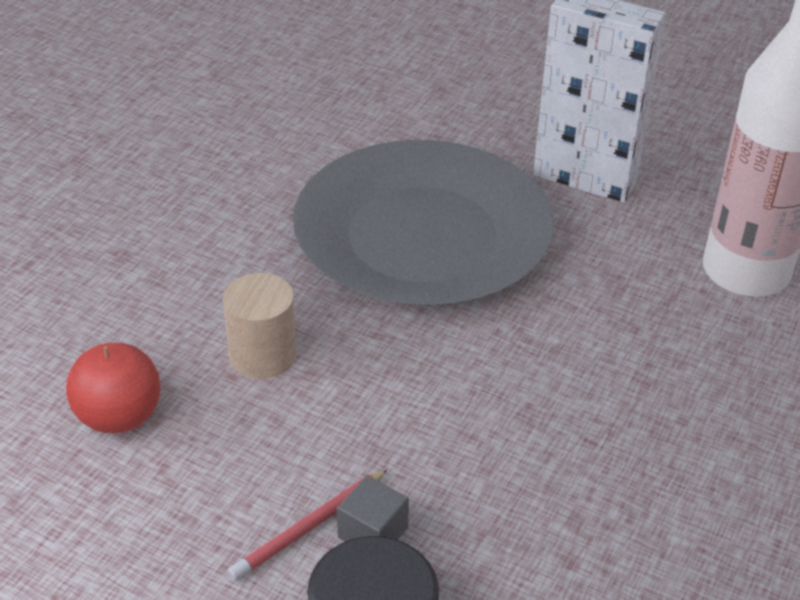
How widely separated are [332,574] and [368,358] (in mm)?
234

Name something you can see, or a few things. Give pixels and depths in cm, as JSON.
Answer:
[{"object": "box", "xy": [597, 94], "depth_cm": 110.3}, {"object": "block", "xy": [372, 511], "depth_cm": 85.5}]

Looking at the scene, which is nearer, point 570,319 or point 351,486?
point 351,486

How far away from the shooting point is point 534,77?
1.31 meters

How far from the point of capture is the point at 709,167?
1.21 meters

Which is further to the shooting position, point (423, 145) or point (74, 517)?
point (423, 145)

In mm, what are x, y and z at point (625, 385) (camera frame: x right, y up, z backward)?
(177, -67, -993)

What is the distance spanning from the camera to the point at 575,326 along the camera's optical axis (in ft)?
3.42

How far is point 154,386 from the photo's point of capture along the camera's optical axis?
36.62 inches

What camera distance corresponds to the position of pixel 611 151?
1.13 m

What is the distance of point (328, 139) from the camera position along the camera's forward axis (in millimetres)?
1230

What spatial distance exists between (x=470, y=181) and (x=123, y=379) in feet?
1.32

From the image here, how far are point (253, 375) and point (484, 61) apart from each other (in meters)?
0.51

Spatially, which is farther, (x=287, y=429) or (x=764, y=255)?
(x=764, y=255)

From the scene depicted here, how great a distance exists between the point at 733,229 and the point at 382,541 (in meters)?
0.41

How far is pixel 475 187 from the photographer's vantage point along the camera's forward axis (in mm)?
1163

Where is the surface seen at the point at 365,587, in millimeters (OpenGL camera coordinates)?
(-22, -184, -811)

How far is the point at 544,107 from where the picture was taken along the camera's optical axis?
113.7 centimetres
